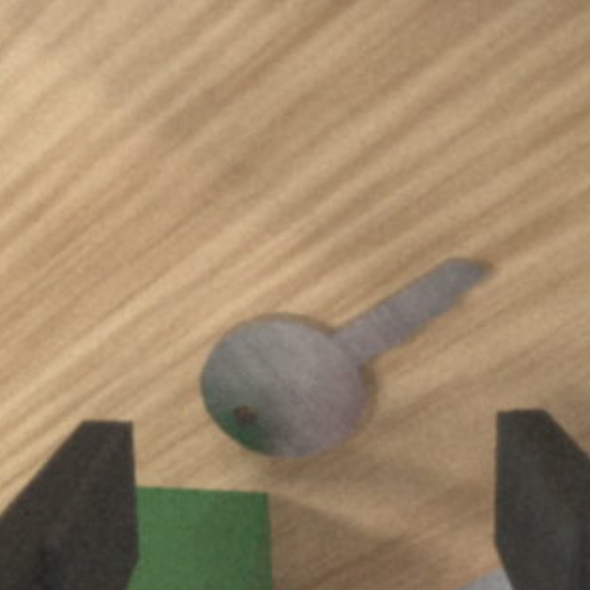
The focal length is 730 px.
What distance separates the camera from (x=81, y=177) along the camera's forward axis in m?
0.108

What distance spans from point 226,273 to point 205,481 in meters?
0.042

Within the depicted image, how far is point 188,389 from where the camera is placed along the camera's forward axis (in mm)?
125

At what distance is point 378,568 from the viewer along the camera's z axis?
0.462ft

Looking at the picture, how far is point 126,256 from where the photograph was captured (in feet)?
0.374

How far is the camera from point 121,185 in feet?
0.354

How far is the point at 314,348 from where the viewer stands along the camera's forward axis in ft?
0.376

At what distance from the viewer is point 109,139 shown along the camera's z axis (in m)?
0.105

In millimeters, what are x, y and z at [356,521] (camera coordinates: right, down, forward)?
(11, 40, 136)

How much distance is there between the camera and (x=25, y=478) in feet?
0.458

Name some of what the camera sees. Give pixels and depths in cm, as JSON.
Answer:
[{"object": "key", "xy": [314, 365], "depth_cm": 11.6}]

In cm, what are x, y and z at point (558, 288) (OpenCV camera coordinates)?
(4.0, -0.1, 10.8)
